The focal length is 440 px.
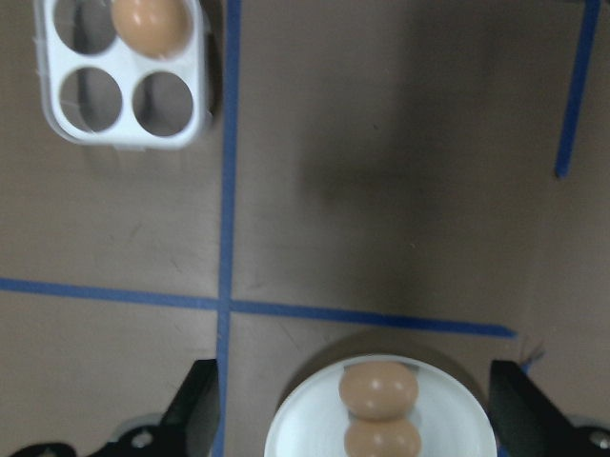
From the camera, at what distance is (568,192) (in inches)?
12.56

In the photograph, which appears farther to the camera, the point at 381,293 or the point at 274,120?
the point at 381,293

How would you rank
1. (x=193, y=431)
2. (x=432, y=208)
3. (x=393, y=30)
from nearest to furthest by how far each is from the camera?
1. (x=193, y=431)
2. (x=393, y=30)
3. (x=432, y=208)

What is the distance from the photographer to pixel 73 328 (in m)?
0.349

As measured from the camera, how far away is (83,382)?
1.175ft

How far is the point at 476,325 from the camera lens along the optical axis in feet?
1.119

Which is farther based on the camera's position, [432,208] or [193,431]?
[432,208]

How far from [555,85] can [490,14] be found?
6.6 centimetres

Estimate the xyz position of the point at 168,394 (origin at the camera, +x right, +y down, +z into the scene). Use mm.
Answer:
(-115, 135, 359)

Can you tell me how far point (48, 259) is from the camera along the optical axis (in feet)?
1.106

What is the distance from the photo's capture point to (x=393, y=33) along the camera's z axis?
299mm

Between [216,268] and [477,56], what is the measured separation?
0.240 metres

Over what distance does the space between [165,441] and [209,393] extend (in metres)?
0.027

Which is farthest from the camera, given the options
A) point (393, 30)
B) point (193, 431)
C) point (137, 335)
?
point (137, 335)

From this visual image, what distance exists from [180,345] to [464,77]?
29.1 centimetres

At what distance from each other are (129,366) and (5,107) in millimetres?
214

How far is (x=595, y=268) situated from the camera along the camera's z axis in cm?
33.0

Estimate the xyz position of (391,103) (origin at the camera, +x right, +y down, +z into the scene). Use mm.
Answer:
(57, -88, 308)

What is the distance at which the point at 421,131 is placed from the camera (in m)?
0.312

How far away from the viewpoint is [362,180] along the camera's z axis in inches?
12.60

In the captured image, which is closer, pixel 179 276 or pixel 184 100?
pixel 184 100

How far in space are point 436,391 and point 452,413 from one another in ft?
0.079

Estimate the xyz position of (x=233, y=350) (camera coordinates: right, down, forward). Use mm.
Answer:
(-60, 97, 350)
